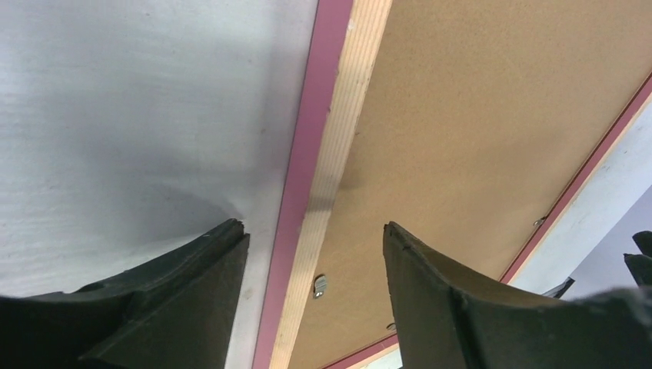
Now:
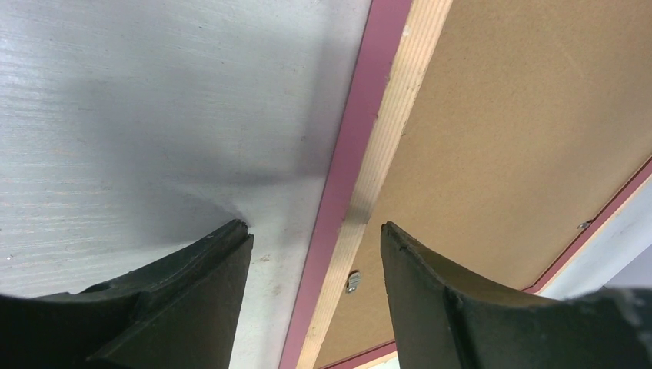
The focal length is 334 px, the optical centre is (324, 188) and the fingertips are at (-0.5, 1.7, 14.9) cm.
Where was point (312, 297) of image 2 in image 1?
[278, 302]
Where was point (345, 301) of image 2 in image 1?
[313, 307]
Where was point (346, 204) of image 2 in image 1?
[305, 202]
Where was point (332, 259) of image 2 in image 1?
[295, 261]
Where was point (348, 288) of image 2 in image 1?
[315, 293]
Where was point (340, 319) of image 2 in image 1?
[309, 326]
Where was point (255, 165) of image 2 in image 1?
[216, 161]
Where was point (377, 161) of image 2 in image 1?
[333, 157]
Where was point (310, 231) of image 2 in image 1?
[273, 231]
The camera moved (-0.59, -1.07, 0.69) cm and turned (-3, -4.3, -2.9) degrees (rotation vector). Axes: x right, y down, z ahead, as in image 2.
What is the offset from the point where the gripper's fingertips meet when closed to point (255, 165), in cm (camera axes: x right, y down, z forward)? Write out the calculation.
Same point in image 1: (216, 161)
Lens distortion: small
Corrected for the turn = (216, 161) rotated by (3, 4.3, 2.9) degrees = (244, 139)
Disparity in y = 139 - 165 = -26 px
Pixels from centre = 139 - 188 = -49 px
Depth = (focal length * move down - pixels from centre * move ahead) / disparity = (334 * (-1.07) - (-49) * 0.69) / (-26) = (-357.38 - (-33.81)) / (-26) = -323.57 / (-26) = 12.4 cm
Right of the camera = (x - centre x) * depth / focal length = (255 - 324) * 12.4 / 334 = -2.6 cm
Down from the camera = (y - centre y) * depth / focal length = (165 - 188) * 12.4 / 334 = -0.9 cm
From the fingertips = (right, down, depth) - fingertips = (-2.6, -0.9, 12.4) - (-0.5, 1.7, 14.9) = (-2.1, -2.6, -2.5) cm
Between the fingers? no
